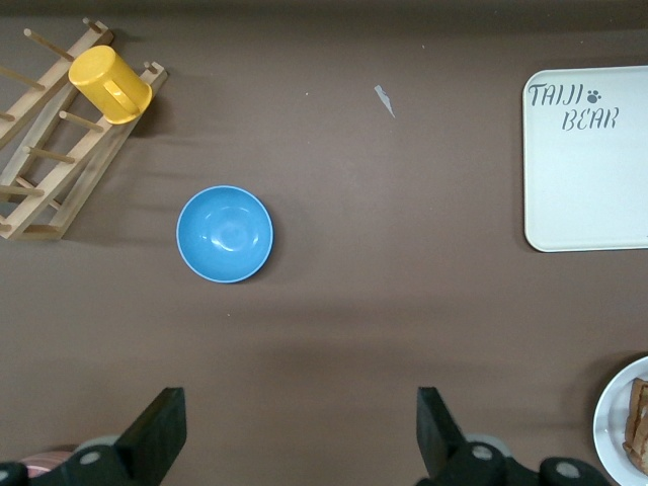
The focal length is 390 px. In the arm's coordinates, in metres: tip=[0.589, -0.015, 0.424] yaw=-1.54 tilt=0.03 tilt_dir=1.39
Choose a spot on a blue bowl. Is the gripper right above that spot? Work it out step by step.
Blue bowl: pixel (224, 234)
Spot straight below the gripper: (329, 266)
Error right in the picture: about -0.154 m
Error up in the picture: about 0.051 m
Picture right, in the arm's axes = (cos(yaw), sin(yaw)) = (cos(-1.54), sin(-1.54)) = (0.031, -1.000)
Picture up, in the arm's axes = (-sin(yaw), cos(yaw)) = (1.000, 0.031)
Move = error right * picture right + error up * picture up = -0.154 * (0.031, -1.000) + 0.051 * (1.000, 0.031) = (0.046, 0.156) m
Goal = tip + move = (0.589, -0.015) + (0.046, 0.156) = (0.635, 0.141) m
Distance to move = sqrt(0.046^2 + 0.156^2) = 0.163 m
Lined up (within 0.02 m)? 0.163 >= 0.02, so no
